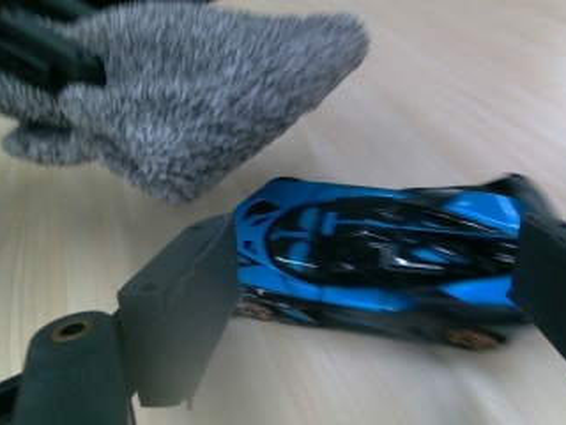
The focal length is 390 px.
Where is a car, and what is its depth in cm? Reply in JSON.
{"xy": [375, 261], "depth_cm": 15.0}
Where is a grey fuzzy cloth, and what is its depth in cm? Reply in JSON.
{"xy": [271, 64], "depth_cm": 13.9}
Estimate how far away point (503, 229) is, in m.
0.151
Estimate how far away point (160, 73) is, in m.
0.143
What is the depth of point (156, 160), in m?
0.132
